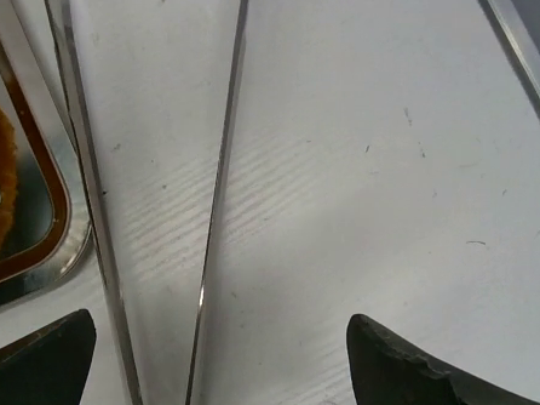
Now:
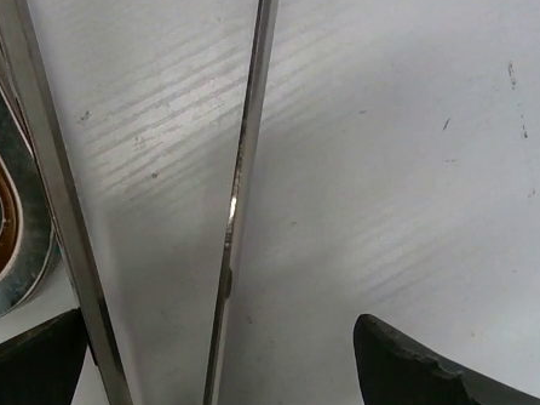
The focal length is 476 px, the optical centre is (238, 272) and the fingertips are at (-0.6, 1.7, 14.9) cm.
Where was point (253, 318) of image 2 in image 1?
[236, 292]
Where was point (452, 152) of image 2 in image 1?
[373, 167]
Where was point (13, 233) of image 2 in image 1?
[61, 228]
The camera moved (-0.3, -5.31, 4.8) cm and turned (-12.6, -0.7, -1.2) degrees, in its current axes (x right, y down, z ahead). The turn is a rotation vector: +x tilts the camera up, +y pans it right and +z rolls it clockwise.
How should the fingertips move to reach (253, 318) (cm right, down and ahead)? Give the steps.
In image 1: (236, 292)
Lens distortion: small
With the camera's turn undone = (236, 292) rotated by (12.6, 0.7, 1.2) degrees = (243, 186)
Shift in y = 186 − 318 = -132 px
Pixels from centre = 186 − 272 = -86 px
Depth = (focal length × move down − pixels from centre × move ahead) ÷ shift = (476 × (-5.31) − (-86) × 4.8) ÷ (-132) = (-2527.56 − (-412.8)) ÷ (-132) = -2114.76 ÷ (-132) = 16.0 cm
Right of the camera = (x − centre x) × depth ÷ focal length = (253 − 238) × 16.0 ÷ 476 = 0.5 cm
Down from the camera = (y − centre y) × depth ÷ focal length = (318 − 272) × 16.0 ÷ 476 = 1.5 cm
Offset = (right, down, depth) − fingertips = (0.5, 1.5, 16.0) − (-0.6, 1.7, 14.9) = (1.1, -0.2, 1.1) cm
Between the fingers? maybe
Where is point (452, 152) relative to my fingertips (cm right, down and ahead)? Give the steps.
In image 1: (373, 167)
Lens distortion: small
With the camera's turn undone = (373, 167) rotated by (12.6, 0.7, 1.2) degrees = (394, 52)
Shift in y = 52 − 152 = -100 px
Pixels from centre = 52 − 272 = -220 px
Depth = (focal length × move down − pixels from centre × move ahead) ÷ shift = (476 × (-5.31) − (-220) × 4.8) ÷ (-100) = (-2527.56 − (-1056)) ÷ (-100) = -1471.56 ÷ (-100) = 14.7 cm
Right of the camera = (x − centre x) × depth ÷ focal length = (452 − 238) × 14.7 ÷ 476 = 6.6 cm
Down from the camera = (y − centre y) × depth ÷ focal length = (152 − 272) × 14.7 ÷ 476 = -3.7 cm
Offset = (right, down, depth) − fingertips = (6.6, -3.7, 14.7) − (-0.6, 1.7, 14.9) = (7.2, -5.4, -0.2) cm
Between the fingers? no
